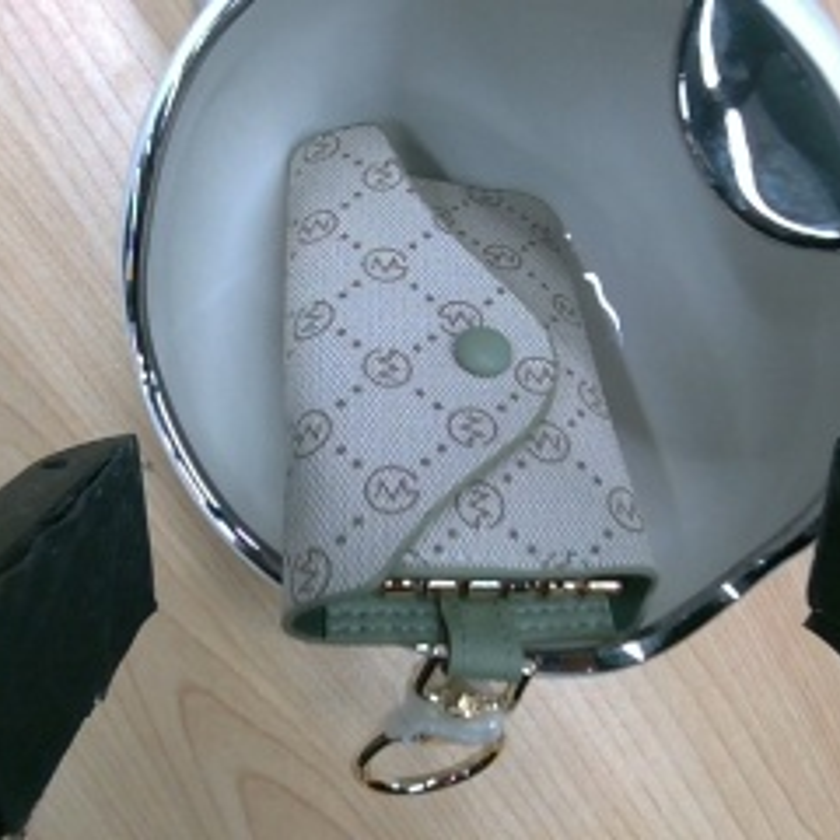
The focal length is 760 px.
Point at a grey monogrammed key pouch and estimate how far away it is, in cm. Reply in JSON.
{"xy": [460, 488], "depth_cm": 12.2}
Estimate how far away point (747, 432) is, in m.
0.141
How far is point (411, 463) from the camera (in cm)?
12.3
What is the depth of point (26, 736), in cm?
6.6
